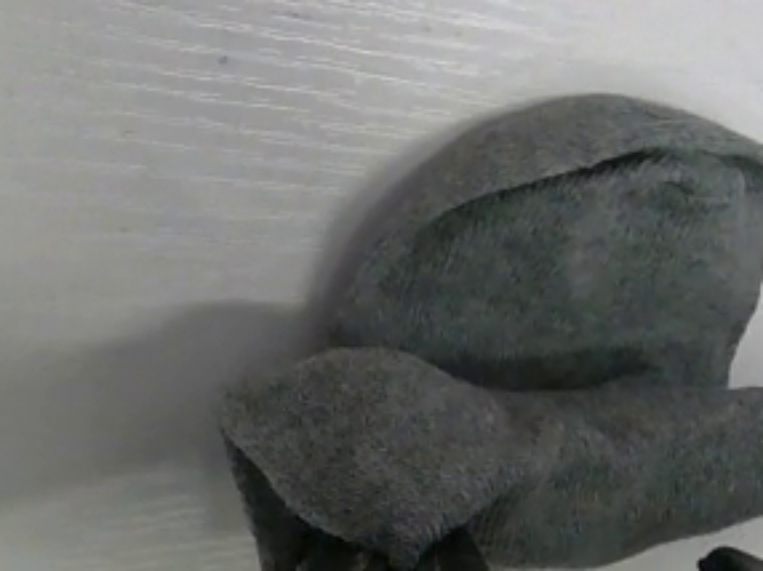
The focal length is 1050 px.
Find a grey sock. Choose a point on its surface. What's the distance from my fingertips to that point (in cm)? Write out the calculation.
Where the fingertips would meet: pixel (406, 534), depth ≈ 14.9 cm
Grey sock: pixel (521, 385), depth ≈ 18.0 cm
Forward = object depth − fingertip depth = 18.0 − 14.9 = 3.1 cm
Right of the fingertips ≈ 1.9 cm
Down from the fingertips ≈ -2.2 cm
Straight-line distance = √(forward² + right² + down²) = √(3.1² + 1.9² + (-2.2)²) = 4.2 cm
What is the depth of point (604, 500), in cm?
17.0
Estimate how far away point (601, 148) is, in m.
0.161
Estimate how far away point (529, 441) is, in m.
0.161
